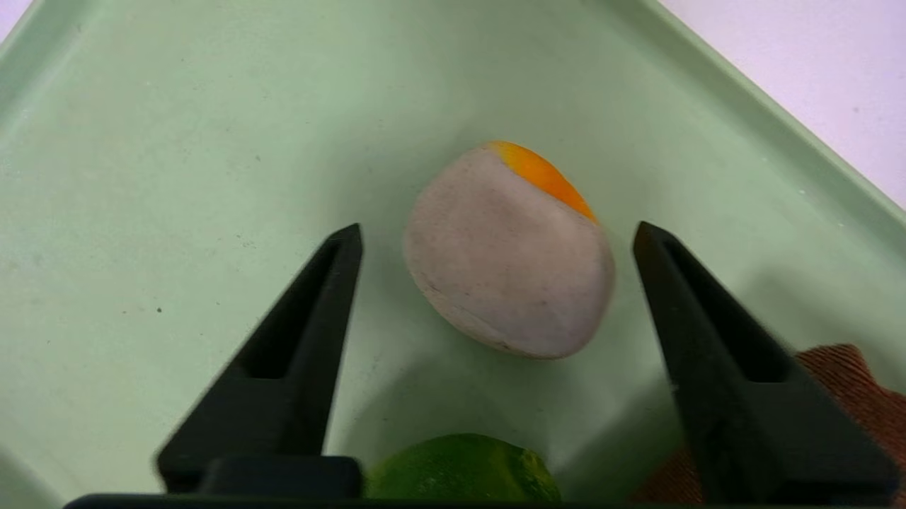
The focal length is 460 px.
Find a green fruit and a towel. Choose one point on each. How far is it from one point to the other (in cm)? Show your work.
Green fruit: at (460, 466), depth ~ 11.5 cm
Towel: at (849, 375), depth ~ 11.3 cm
Difference across the image ~ 10.0 cm
Depth difference = 11.5 - 11.3 = 0.2 cm
Distance = sqrt(difference across the image**2 + depth difference**2) = sqrt(10.0**2 + 0.2**2) = 10.0 cm
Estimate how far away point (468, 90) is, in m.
0.15
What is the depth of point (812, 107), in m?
0.15
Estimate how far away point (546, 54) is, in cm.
15.0
